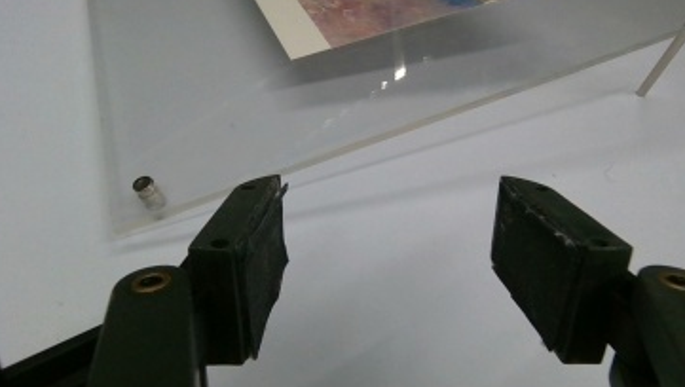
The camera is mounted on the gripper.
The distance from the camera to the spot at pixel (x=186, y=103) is 220 mm.
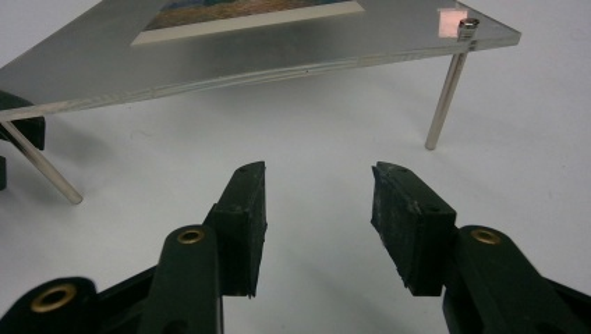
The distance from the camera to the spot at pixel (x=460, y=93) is 205 mm.
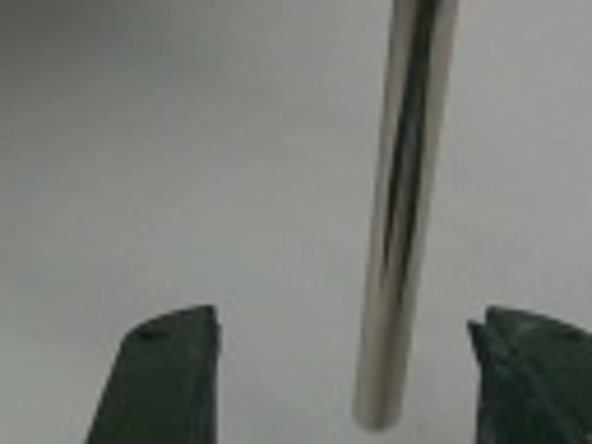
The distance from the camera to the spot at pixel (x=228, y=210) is 179 mm.
